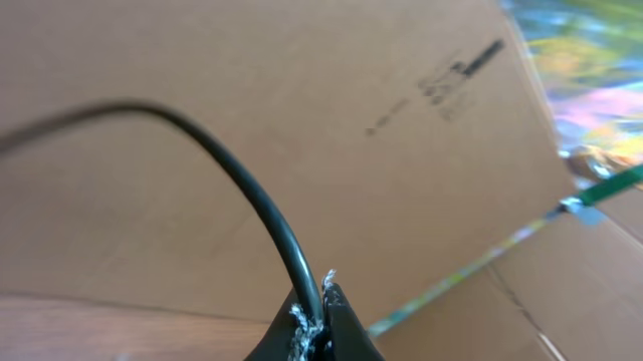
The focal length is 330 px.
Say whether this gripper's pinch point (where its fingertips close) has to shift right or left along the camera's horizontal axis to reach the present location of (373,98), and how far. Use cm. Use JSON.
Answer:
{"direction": "right", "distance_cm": 7.1}

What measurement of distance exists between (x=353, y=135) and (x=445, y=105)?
0.156 meters

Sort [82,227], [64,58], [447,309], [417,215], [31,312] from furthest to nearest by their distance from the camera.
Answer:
[447,309], [417,215], [31,312], [82,227], [64,58]

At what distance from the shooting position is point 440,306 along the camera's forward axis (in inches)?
39.43

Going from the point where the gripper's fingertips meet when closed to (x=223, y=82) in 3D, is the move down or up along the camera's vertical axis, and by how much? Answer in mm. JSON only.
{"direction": "up", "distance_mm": 146}

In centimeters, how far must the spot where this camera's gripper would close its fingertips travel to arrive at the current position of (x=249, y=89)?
33.6

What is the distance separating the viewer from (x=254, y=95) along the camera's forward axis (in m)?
0.394

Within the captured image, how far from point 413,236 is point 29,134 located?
661 mm

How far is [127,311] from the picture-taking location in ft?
1.841

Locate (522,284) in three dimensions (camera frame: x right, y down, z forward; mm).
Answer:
(542, 279, 876)

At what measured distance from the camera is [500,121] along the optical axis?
574 mm

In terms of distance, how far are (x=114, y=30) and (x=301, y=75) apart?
0.642ft

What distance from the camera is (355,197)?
57.4 cm

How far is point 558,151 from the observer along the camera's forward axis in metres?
0.698

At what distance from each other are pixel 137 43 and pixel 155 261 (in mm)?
341

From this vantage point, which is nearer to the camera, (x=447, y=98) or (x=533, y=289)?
(x=447, y=98)

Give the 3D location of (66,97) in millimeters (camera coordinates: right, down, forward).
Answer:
(-261, -85, 329)

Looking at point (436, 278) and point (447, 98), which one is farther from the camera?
point (436, 278)

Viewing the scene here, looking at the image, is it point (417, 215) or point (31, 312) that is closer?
point (31, 312)

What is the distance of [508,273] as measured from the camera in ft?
2.986

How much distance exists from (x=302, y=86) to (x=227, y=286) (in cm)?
41.6

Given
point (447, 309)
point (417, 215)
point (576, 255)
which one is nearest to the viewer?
point (417, 215)

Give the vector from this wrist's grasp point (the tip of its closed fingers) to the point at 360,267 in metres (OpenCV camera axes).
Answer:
(0.085, 0.160, 0.639)

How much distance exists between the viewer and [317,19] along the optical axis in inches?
14.20

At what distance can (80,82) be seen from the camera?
1.065ft

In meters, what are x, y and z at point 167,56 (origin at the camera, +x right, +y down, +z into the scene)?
(-0.160, -0.129, 0.335)

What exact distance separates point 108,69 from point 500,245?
97.4cm
